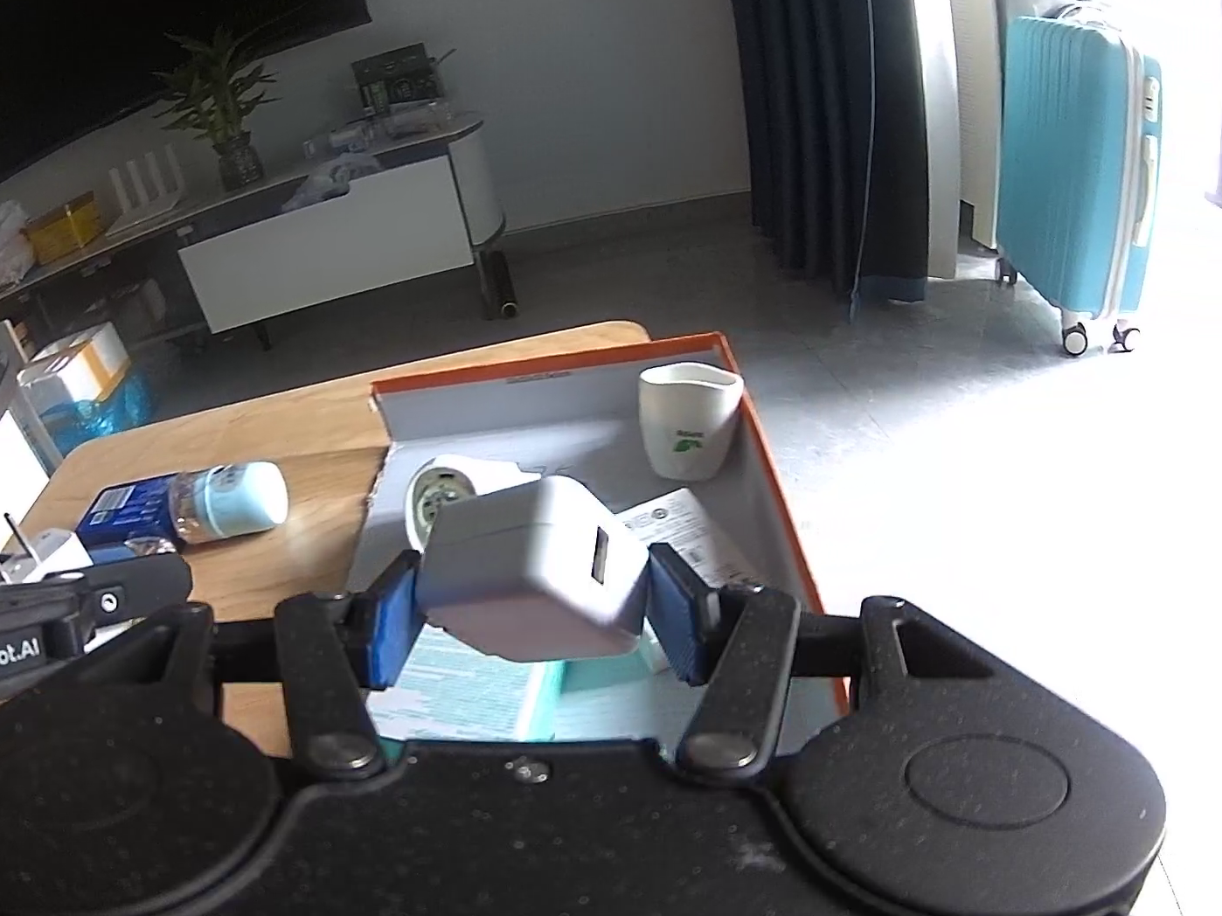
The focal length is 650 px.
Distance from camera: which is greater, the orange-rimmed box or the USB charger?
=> I'd go with the orange-rimmed box.
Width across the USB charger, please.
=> That'd be about 4.3 cm.
